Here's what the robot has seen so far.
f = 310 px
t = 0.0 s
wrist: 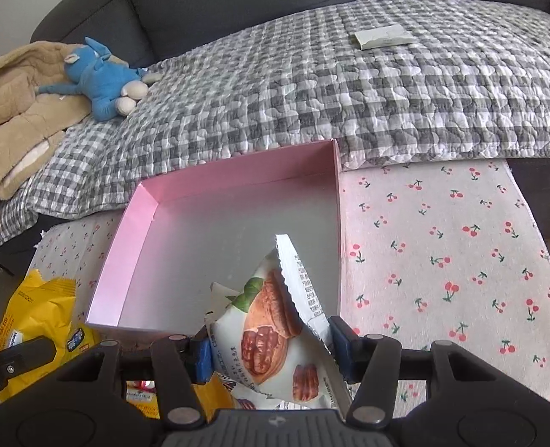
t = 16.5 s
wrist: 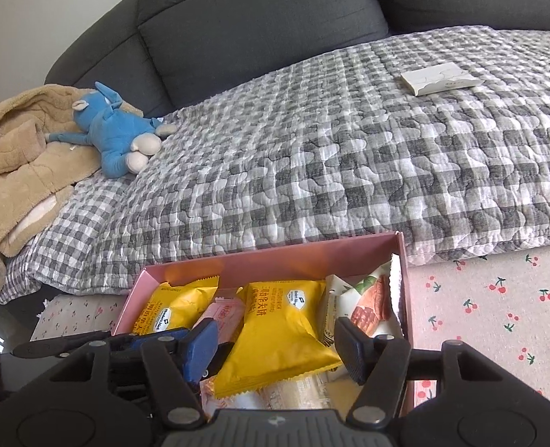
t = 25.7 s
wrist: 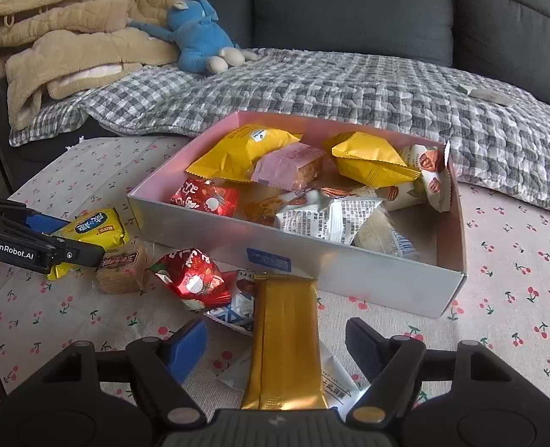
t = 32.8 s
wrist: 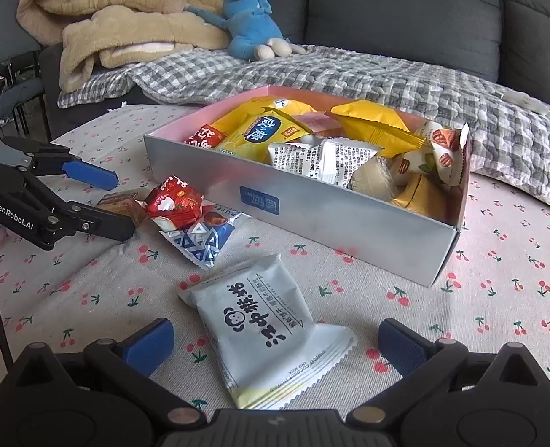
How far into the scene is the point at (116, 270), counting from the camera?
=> It's 18.2 centimeters away.
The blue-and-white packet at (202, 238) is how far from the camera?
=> Depth: 18.1 centimeters.
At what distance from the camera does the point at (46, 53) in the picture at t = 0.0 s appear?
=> Maybe 68.3 centimeters.
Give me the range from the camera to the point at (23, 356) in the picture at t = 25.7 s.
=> I'd estimate 17.0 centimeters.
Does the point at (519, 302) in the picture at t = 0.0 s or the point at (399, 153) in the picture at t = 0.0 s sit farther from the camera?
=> That would be the point at (399, 153) in the picture at t = 0.0 s.
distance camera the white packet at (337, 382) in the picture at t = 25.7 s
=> Maybe 13.9 centimeters.
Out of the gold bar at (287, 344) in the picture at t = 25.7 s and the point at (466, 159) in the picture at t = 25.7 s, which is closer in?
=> Pretty sure it's the gold bar at (287, 344) in the picture at t = 25.7 s.
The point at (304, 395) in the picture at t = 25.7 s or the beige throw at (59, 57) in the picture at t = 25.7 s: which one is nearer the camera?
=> That's the point at (304, 395) in the picture at t = 25.7 s.
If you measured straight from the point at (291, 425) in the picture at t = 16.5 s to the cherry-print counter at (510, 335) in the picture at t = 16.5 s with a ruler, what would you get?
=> I'd say 20.0 centimeters.
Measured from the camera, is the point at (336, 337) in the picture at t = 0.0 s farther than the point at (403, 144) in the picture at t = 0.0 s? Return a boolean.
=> false
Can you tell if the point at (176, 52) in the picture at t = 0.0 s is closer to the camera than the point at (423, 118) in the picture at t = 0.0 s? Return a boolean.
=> false
